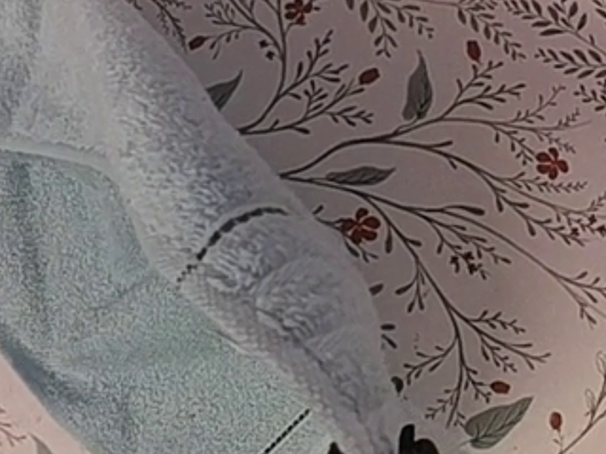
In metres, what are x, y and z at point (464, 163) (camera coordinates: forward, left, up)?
(0.279, -0.072, 0.028)

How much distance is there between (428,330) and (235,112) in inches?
5.15

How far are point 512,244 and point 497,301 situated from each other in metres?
0.026

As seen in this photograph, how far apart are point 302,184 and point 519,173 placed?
97mm

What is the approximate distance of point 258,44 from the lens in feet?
0.966

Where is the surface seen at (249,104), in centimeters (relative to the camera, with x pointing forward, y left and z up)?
(29.3, 2.5, 5.6)

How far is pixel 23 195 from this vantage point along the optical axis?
0.985ft

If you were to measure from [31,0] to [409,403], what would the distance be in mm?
259

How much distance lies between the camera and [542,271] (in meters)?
0.271

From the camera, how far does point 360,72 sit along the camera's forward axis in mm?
287

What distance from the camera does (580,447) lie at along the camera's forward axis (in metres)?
0.263

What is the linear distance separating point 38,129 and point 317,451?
193 millimetres

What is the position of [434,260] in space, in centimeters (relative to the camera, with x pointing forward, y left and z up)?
(27.8, -5.7, -1.5)

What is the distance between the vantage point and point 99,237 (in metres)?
0.293

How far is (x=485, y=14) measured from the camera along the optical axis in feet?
0.928

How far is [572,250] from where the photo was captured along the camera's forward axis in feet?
0.887

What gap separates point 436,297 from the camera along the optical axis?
276 millimetres
